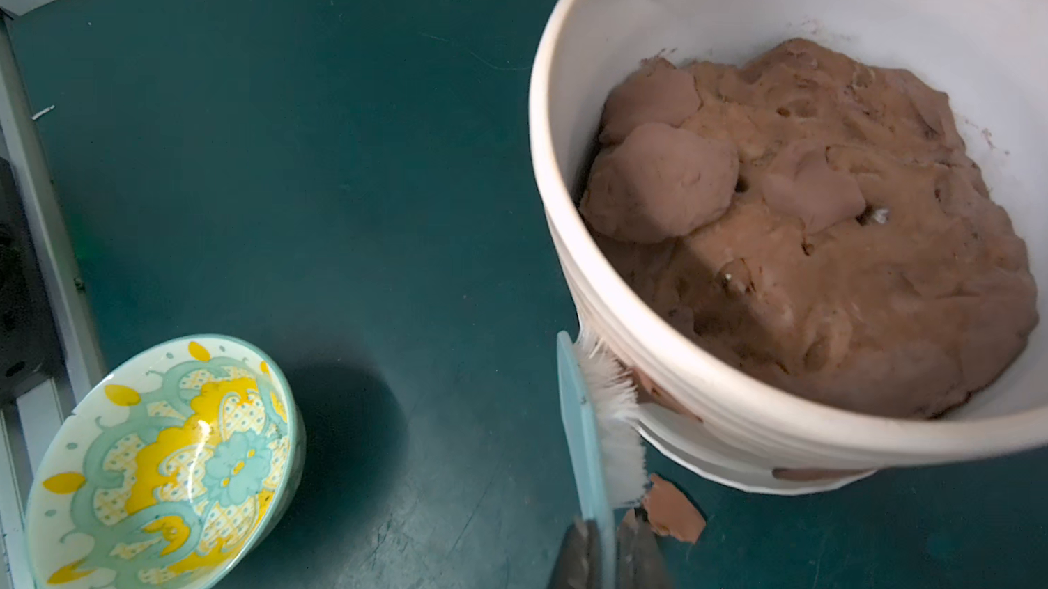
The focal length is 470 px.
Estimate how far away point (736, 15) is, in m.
0.224
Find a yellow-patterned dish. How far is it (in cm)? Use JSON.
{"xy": [168, 473], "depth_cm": 25.8}
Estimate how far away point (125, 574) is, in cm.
21.9
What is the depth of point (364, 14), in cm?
42.3
